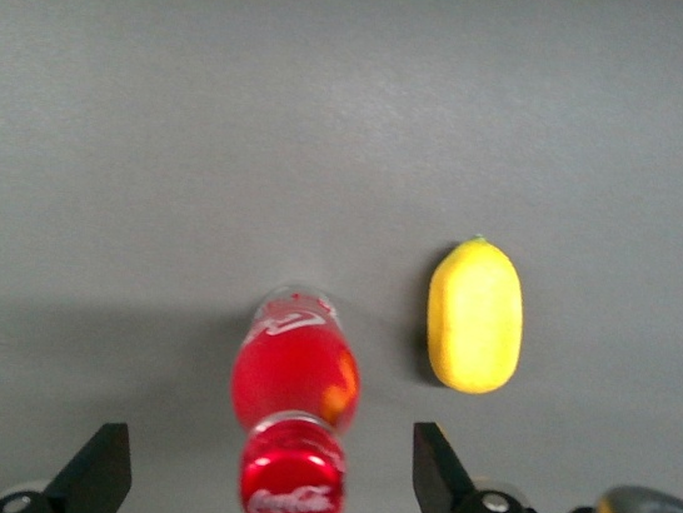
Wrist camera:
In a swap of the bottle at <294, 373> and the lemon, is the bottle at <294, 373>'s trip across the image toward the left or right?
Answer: right
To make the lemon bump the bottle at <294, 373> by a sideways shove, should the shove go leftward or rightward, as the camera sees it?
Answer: leftward
